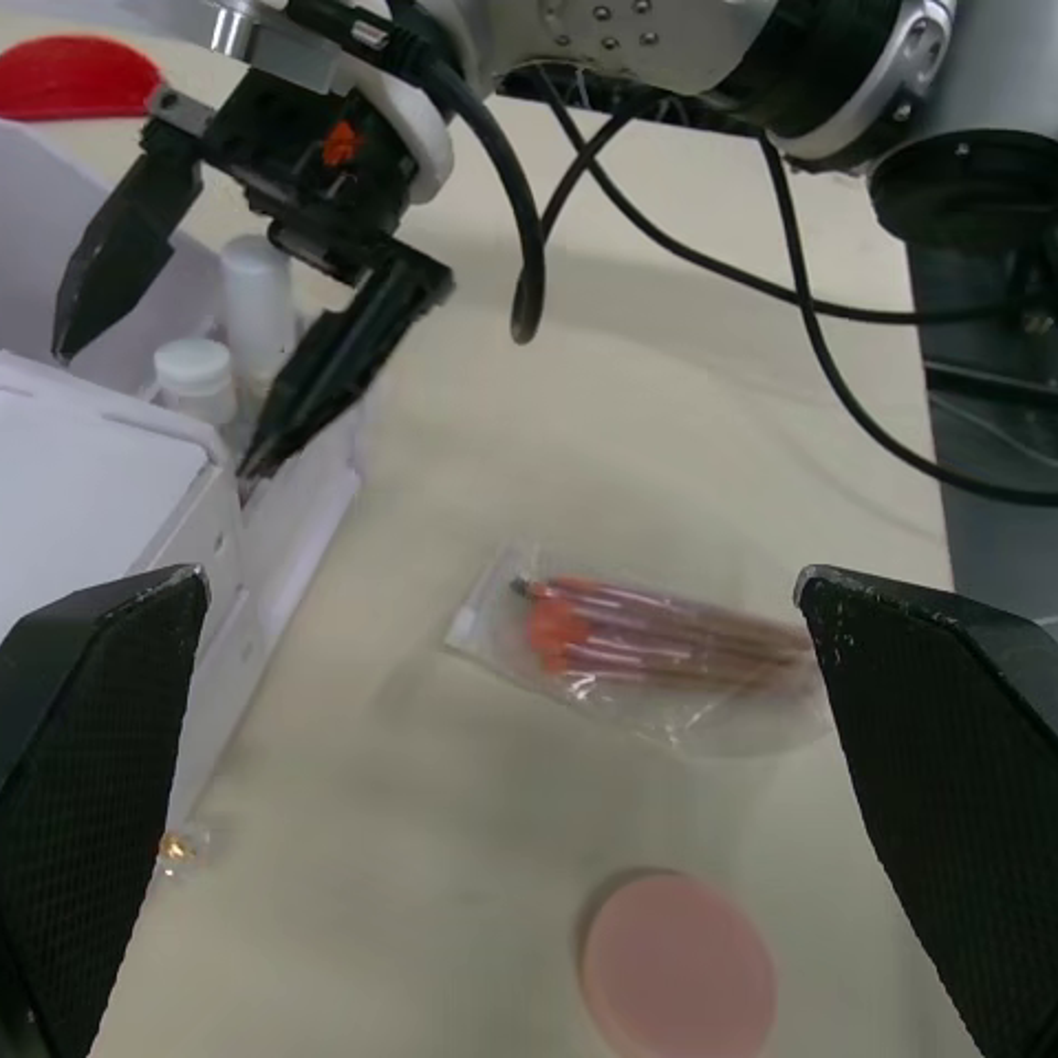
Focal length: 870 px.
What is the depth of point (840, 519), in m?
0.390
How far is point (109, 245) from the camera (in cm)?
27.1
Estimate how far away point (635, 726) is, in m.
0.315
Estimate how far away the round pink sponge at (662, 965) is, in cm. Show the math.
Real size ≈ 5.7 cm
Opposite edges: (583, 965), (772, 965)
Size in the image = 772 - 583 = 189 px
Depth = focal length · real size / size in the image = 870 · 5.7 / 189 = 26.2 cm
